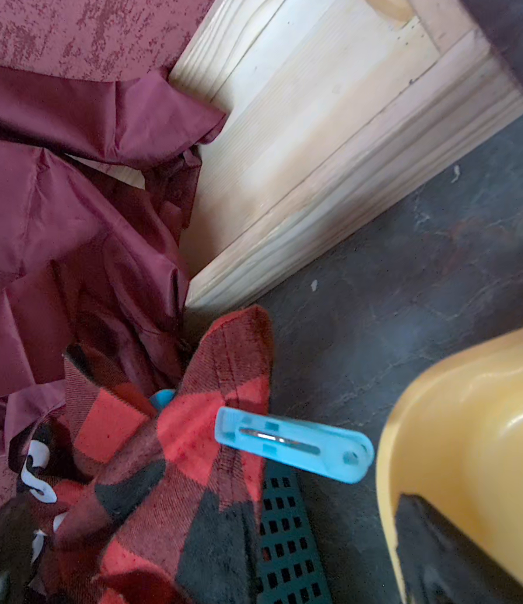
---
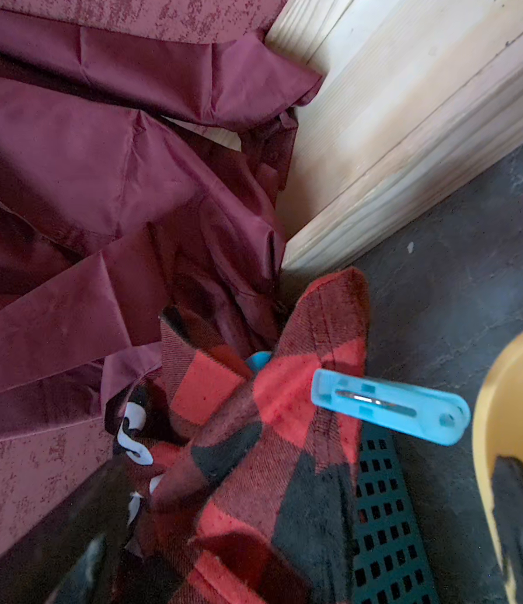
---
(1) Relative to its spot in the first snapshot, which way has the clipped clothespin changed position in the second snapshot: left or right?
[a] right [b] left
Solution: a
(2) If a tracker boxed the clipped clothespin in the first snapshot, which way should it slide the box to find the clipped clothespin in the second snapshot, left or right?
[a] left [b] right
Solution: b
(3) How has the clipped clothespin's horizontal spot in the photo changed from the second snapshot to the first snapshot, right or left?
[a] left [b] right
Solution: a
